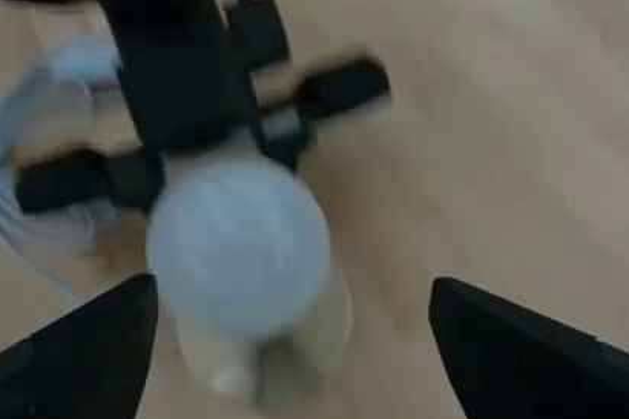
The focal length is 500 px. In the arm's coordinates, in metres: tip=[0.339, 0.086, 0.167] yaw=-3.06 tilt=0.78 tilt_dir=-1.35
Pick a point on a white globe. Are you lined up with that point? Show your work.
White globe: pixel (238, 232)
Spot straight below the gripper: (310, 367)
Error right in the picture ≈ -0.018 m
Error up in the picture ≈ 0.028 m
Picture right, in the arm's axes = (cos(yaw), sin(yaw)) = (cos(-3.06), sin(-3.06)) = (-0.997, -0.082)
Picture up, in the arm's axes = (-sin(yaw), cos(yaw)) = (0.082, -0.997)
Move = error right · picture right + error up · picture up = -0.018 · (-0.997, -0.082) + 0.028 · (0.082, -0.997) = (0.020, -0.026) m
Target = tip + move = (0.339, 0.086) + (0.020, -0.026) = (0.359, 0.060) m
Length of the move = √(0.020² + (-0.026)²) = 0.033 m
Lined up (within 0.02 m)? 0.033 ≥ 0.02, so no
